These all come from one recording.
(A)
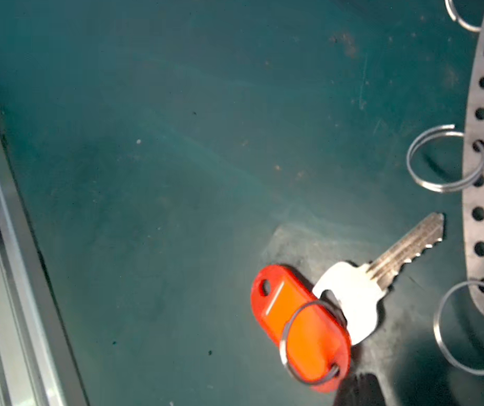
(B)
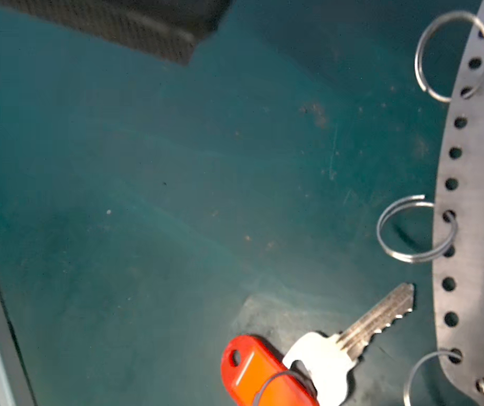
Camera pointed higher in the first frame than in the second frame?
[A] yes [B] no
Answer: B
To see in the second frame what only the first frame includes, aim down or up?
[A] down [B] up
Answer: A
